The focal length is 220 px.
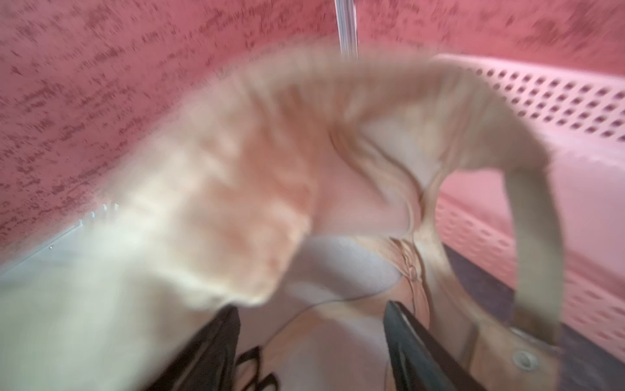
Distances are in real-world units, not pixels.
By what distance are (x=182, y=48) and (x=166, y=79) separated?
68 millimetres

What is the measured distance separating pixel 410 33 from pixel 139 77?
56.3 centimetres

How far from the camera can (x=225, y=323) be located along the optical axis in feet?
0.262

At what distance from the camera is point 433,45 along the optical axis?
1.446 feet

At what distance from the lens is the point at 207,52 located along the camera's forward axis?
1.531ft

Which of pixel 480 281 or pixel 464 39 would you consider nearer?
pixel 480 281

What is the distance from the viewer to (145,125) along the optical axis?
480 millimetres

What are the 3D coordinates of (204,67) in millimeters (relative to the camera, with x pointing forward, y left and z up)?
(479, 227, 253)

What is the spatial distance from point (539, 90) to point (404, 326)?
40.2 cm

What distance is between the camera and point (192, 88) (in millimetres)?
489

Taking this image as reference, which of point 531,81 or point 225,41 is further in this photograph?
point 225,41

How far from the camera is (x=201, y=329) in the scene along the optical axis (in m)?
0.075

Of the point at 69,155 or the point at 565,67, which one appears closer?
the point at 565,67

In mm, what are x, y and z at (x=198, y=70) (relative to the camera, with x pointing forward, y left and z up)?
(476, 239, 244)

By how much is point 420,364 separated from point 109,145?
0.625 meters

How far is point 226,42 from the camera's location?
474mm

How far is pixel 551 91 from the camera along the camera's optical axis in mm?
294

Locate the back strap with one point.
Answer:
[531,216]
